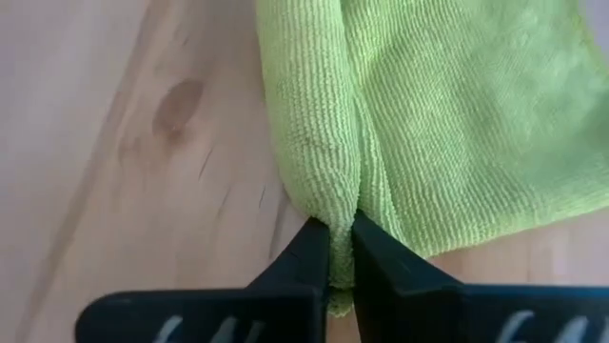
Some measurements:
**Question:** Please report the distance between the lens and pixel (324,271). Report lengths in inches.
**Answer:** Close to 2.6 in.

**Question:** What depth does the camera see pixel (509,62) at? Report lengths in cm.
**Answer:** I'd say 13.5 cm.

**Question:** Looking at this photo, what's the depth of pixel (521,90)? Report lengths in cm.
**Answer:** Close to 13.2 cm.

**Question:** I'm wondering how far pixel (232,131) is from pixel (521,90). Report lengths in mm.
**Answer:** 123 mm or so.

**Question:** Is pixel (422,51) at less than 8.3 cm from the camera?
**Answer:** no

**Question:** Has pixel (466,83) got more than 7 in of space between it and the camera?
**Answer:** no

